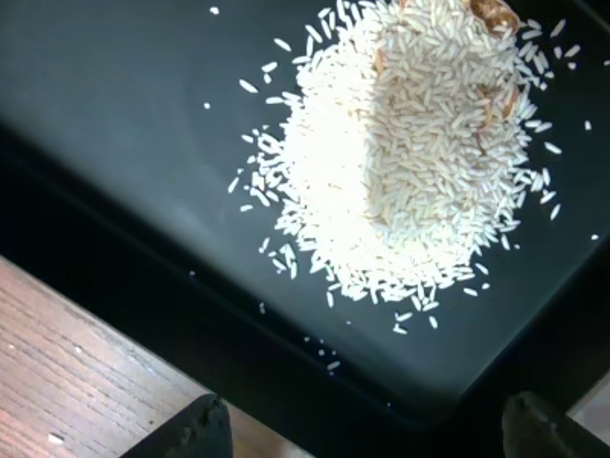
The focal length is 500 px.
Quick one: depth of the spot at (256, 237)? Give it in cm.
I'd estimate 19.5 centimetres.

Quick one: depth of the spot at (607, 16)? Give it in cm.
I'd estimate 15.8 centimetres.

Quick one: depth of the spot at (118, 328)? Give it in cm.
I'd estimate 16.3 centimetres.

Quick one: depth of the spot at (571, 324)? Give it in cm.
I'd estimate 17.5 centimetres.

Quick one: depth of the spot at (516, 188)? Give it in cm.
I'd estimate 17.7 centimetres.

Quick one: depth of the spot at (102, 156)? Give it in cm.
I'd estimate 19.5 centimetres.

